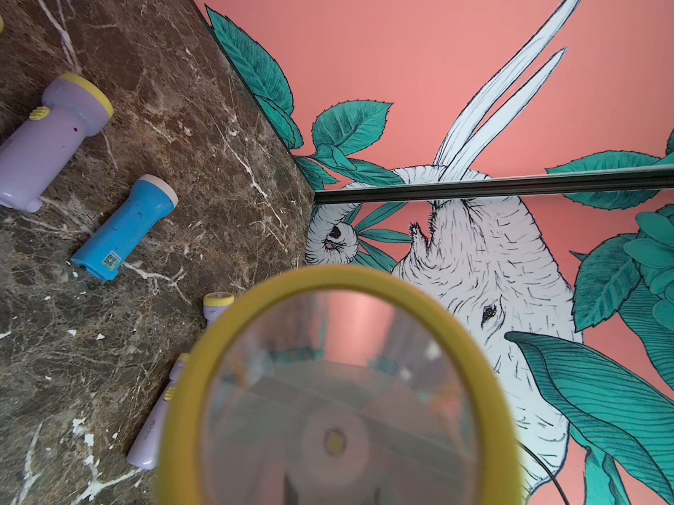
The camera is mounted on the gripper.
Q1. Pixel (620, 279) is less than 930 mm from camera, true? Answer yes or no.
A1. Yes.

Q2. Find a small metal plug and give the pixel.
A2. Not visible.

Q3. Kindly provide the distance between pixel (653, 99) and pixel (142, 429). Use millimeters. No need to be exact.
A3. 969 mm.

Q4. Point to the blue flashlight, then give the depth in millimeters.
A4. (126, 227), 300 mm

